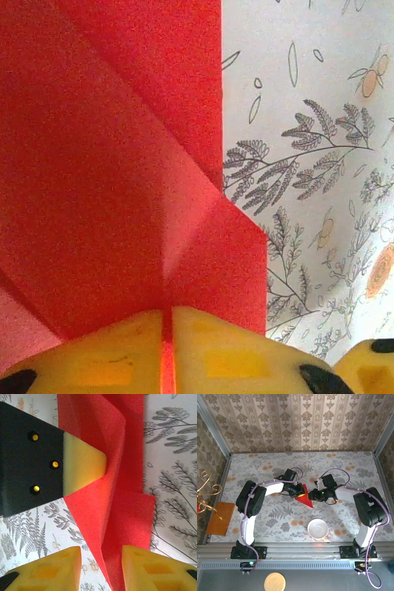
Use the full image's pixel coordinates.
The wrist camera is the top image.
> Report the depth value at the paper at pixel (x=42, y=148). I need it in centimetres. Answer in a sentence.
It's roughly 6.6 cm from the lens.
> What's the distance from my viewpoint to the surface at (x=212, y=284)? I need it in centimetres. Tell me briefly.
Approximately 10.8 cm.
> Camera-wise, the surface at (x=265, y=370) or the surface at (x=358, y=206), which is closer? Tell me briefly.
Looks like the surface at (x=265, y=370).
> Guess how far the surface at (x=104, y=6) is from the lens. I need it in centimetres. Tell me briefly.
About 6.6 cm.
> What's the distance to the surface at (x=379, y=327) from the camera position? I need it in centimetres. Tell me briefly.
Roughly 29.6 cm.
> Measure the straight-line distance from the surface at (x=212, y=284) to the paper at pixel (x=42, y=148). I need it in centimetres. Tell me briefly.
Close to 6.3 cm.
